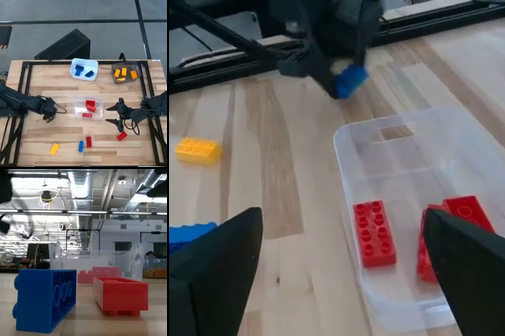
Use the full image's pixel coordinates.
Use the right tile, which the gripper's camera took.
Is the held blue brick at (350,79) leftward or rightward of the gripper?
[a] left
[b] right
[b] right
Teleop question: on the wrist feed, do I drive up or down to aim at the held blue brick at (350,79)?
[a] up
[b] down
[a] up
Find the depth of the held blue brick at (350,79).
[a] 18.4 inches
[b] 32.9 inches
[a] 18.4 inches
